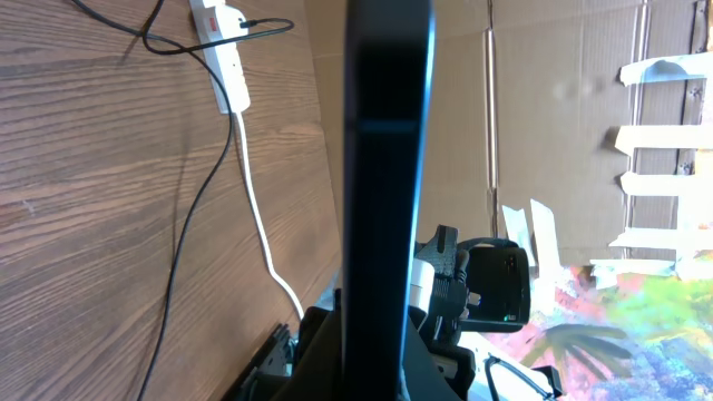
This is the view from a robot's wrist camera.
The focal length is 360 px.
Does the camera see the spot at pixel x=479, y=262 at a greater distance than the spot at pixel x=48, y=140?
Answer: No.
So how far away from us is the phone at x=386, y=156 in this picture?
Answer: About 44 millimetres.
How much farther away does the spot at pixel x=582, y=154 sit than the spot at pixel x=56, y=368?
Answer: About 549 millimetres.
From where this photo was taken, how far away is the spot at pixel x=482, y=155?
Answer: About 933 millimetres.
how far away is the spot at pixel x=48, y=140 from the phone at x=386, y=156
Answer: About 414 millimetres.
